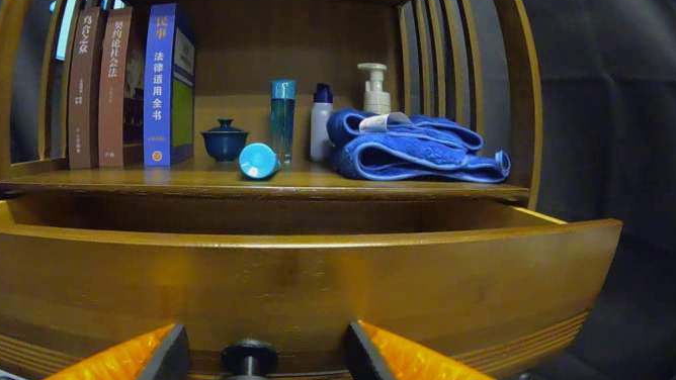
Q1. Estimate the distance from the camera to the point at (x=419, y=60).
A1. ~520 mm

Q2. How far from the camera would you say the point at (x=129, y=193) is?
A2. ~220 mm

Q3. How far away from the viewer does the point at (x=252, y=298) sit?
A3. ~137 mm

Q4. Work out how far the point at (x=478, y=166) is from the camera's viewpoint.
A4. ~328 mm

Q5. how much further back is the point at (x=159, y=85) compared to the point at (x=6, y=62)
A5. ~196 mm

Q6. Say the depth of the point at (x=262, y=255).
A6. ~135 mm

